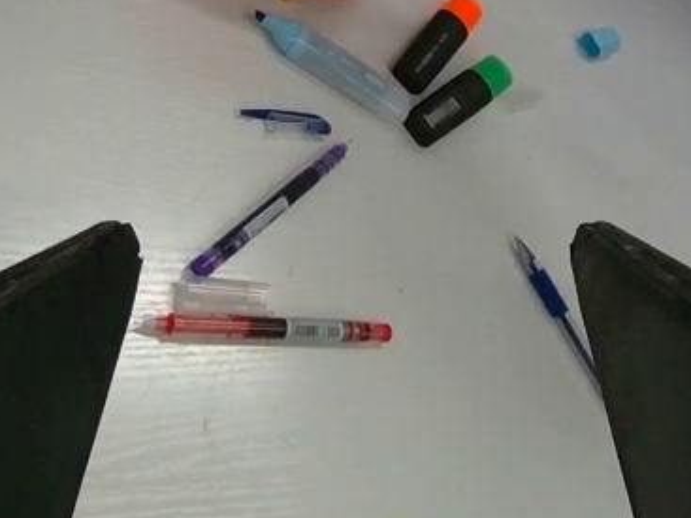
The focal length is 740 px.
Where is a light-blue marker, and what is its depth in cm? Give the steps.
Location: (307, 49)
Opposite edges: (257, 18), (406, 112)
Span in the image = √((406 − 257)² + (112 − 18)²) = 176 px
Real span ≈ 10.1 cm
Depth = focal length × real span ÷ span in the image = 740 × 10.1 ÷ 176 = 42.5 cm
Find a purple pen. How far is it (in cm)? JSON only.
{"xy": [257, 221], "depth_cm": 33.6}
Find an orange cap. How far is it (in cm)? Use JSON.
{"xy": [462, 4], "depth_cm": 50.2}
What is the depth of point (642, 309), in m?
0.113
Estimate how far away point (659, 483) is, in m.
0.107
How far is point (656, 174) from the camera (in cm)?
59.0
